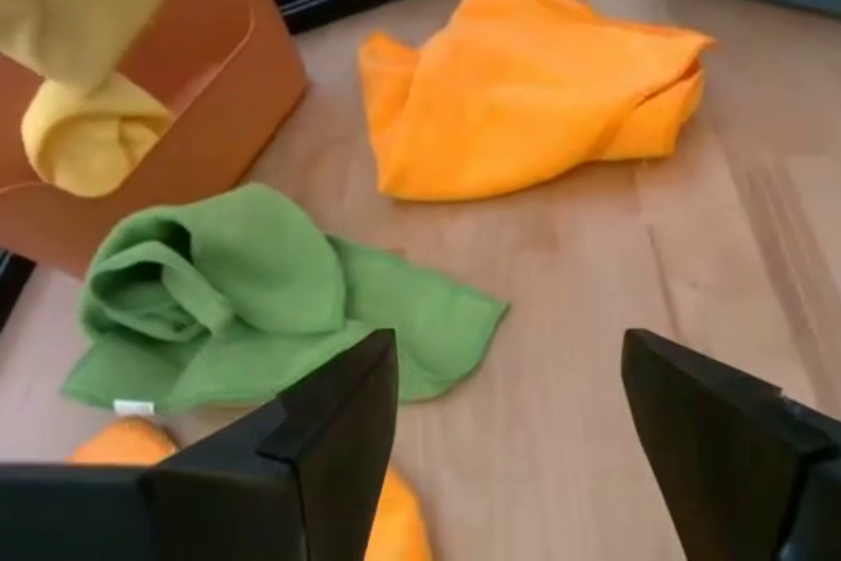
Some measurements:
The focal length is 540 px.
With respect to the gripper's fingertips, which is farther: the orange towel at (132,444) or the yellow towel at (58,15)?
The yellow towel
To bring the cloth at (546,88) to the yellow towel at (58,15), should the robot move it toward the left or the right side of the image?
Left
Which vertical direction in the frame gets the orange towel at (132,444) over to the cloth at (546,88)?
Up
